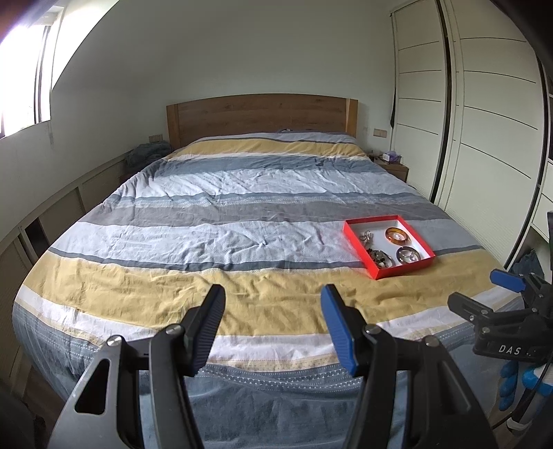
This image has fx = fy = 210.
So how far away from us is the surface at x=358, y=102 in this picture (m)? Tell me briefly.
About 1.73m.
The surface at x=296, y=199 and the surface at x=310, y=180: which of them is farther from the lens? Answer in a sentence.
It's the surface at x=310, y=180.
Distance, the surface at x=293, y=129 to the surface at x=380, y=152 (m)? Tell me briefly.
Looks like 1.02m.
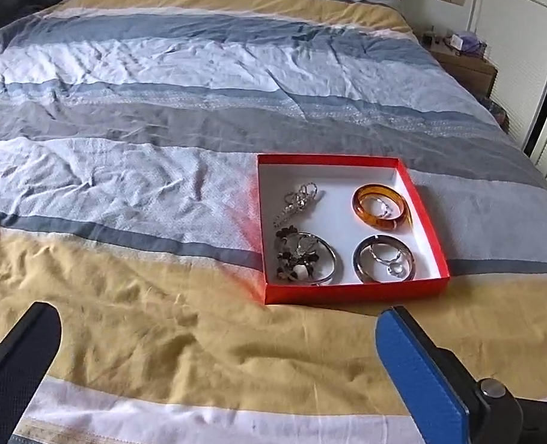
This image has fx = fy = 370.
So how far away from us is the surface at x=433, y=187 in this picture (m)? Tell me briefly.
About 0.52m.
The surface at x=319, y=398 and the surface at x=362, y=29: which of them is farther from the lens? Answer in a sentence.
It's the surface at x=362, y=29.
Distance, the surface at x=433, y=187 to the surface at x=265, y=101 (m)? Tell me briefly.
Looks like 0.36m.
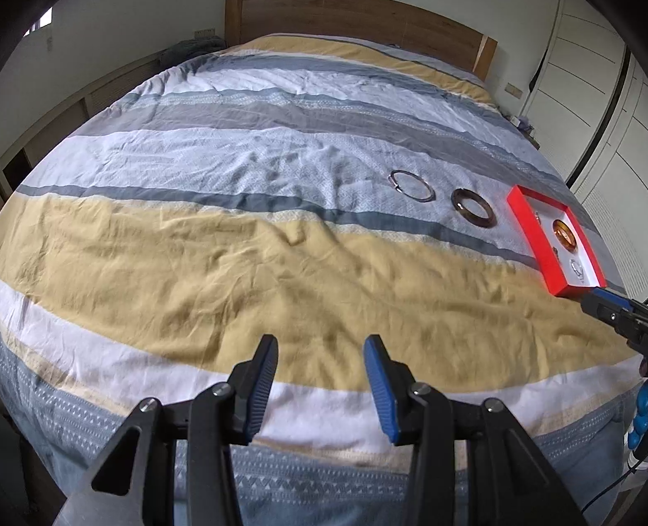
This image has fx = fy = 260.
So how far away from us is the surface at x=285, y=311 in this picture (m)? Tell me briefly.
About 0.20m.
The surface at x=367, y=332 and the surface at x=513, y=205: which of them is farther from the lens? Answer in a sentence.
It's the surface at x=513, y=205.
Distance, the surface at x=464, y=182 to the surface at x=285, y=311 (m)? Tell me briefly.
Looks like 0.36m.
